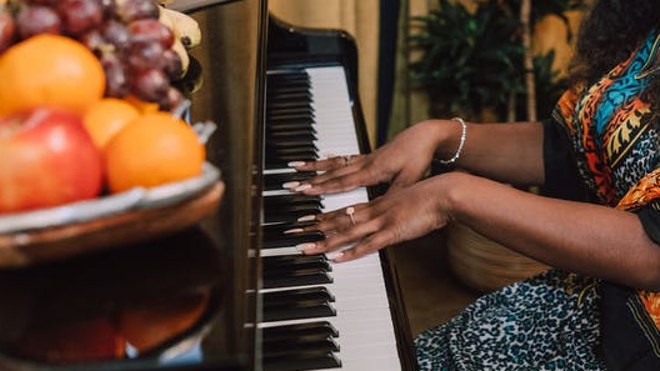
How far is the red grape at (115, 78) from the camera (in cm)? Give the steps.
Edges: (110, 52), (118, 98)
Actual span ≈ 3.8 cm
Span in pixels = √((118 − 110)² + (98 − 52)²) = 47 px
Focal length ≈ 1000 px
Distance from the camera = focal length × actual span / span in pixels = 1000 × 3.8 / 47 = 80.9 cm
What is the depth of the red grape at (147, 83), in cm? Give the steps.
Edges: (128, 86), (172, 86)
Actual span ≈ 3.6 cm
Span in pixels = 172 − 128 = 44 px
Distance from the camera = focal length × actual span / span in pixels = 1000 × 3.6 / 44 = 81.8 cm
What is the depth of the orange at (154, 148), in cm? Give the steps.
Edges: (103, 153), (206, 153)
Actual span ≈ 7.7 cm
Span in pixels = 206 − 103 = 103 px
Distance from the camera = focal length × actual span / span in pixels = 1000 × 7.7 / 103 = 74.8 cm
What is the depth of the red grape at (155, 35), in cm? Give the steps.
Edges: (128, 24), (176, 41)
Actual span ≈ 4.5 cm
Span in pixels = √((176 − 128)² + (41 − 24)²) = 51 px
Distance from the camera = focal length × actual span / span in pixels = 1000 × 4.5 / 51 = 88.2 cm
